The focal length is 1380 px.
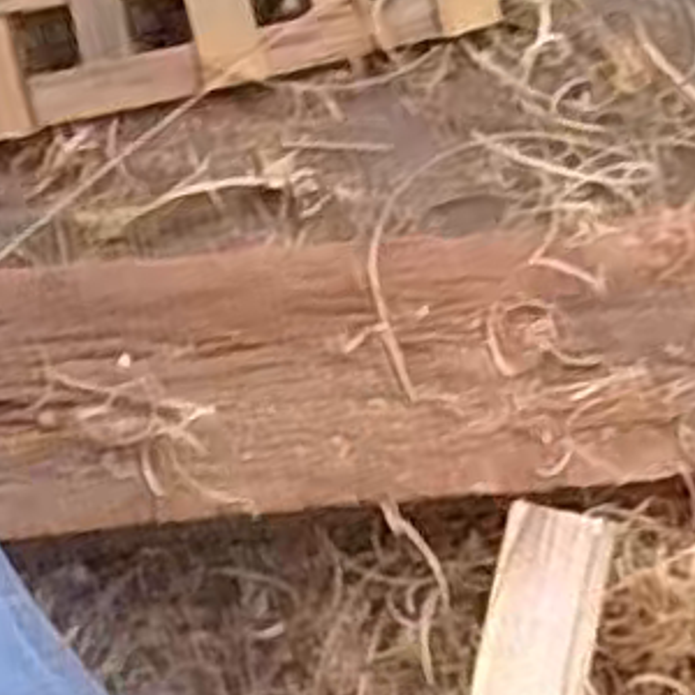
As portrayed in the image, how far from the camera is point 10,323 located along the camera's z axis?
54.8 cm

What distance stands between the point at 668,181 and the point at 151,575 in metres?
0.286

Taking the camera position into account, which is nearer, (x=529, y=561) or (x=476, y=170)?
(x=529, y=561)

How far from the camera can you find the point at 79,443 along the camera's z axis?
542 mm

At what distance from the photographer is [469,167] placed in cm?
63.9

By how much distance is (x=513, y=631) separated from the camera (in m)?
0.296

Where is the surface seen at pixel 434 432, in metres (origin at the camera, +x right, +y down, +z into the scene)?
(0.034, 0.033, 0.560)

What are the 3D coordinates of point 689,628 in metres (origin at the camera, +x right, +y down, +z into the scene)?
(0.133, 0.111, 0.569)

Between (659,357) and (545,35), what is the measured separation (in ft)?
0.558

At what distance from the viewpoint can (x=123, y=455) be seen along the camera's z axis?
0.540 m

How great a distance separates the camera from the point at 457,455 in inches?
21.91

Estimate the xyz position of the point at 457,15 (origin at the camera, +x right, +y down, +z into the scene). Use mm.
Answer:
(51, -155, 647)

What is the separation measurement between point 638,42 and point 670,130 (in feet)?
0.154

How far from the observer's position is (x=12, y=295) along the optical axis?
21.65 inches

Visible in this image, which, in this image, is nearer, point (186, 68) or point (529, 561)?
point (529, 561)

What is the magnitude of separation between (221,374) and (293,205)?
10.6 cm

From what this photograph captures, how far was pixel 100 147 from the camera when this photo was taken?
0.622m

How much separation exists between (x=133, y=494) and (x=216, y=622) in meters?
0.073

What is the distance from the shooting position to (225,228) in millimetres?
616

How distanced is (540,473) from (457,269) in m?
0.095
